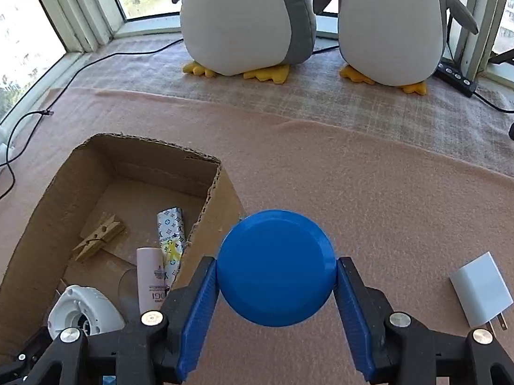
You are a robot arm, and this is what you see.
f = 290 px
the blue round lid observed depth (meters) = 0.103
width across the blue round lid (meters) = 0.045
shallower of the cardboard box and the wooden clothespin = wooden clothespin
